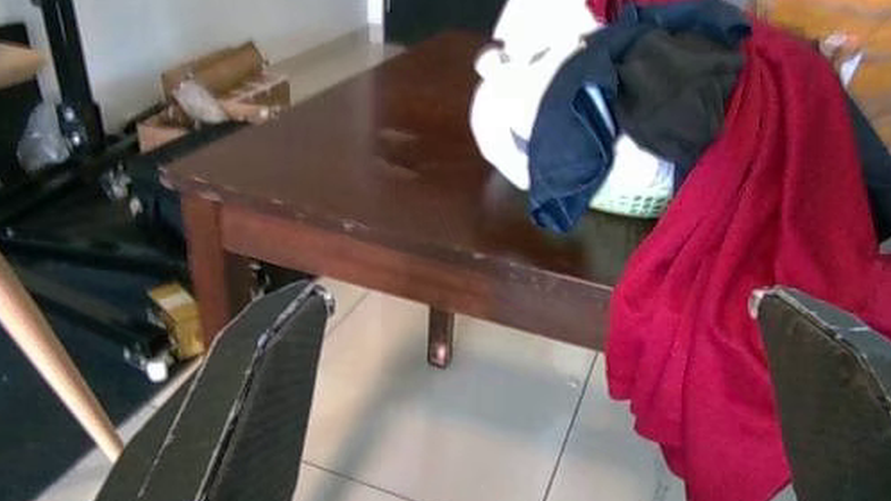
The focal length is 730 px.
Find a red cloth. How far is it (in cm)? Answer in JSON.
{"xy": [768, 212], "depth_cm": 49.2}
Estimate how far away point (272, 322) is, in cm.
9.1
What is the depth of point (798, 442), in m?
0.10
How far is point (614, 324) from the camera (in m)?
0.52
